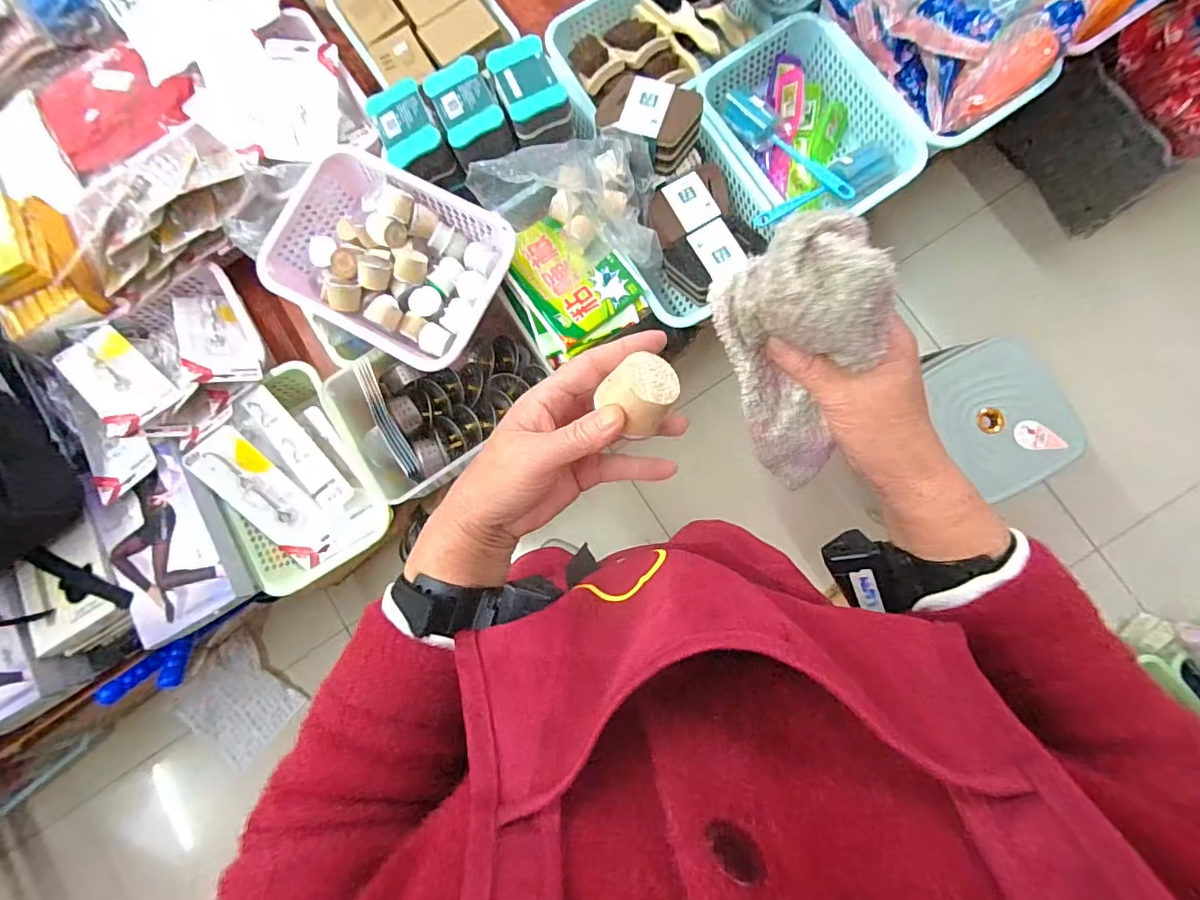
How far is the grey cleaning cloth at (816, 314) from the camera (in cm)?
31.3
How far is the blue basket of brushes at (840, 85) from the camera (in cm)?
78.4
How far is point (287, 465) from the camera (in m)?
0.723
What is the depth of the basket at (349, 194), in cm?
71.1
